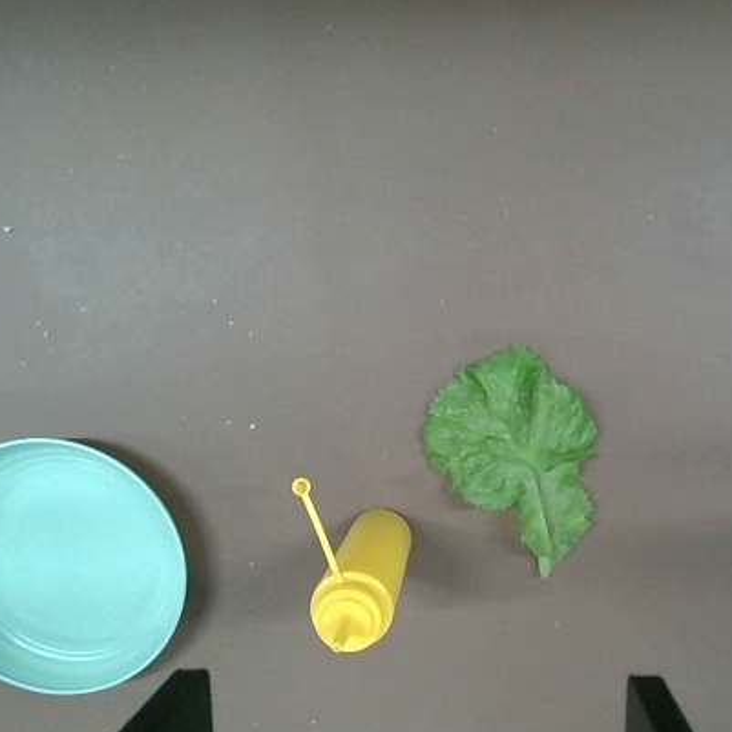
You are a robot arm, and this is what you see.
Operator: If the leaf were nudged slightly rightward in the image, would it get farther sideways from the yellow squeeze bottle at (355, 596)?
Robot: yes
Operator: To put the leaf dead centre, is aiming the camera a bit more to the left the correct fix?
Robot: no
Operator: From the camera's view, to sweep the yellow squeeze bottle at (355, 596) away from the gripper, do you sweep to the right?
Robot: no
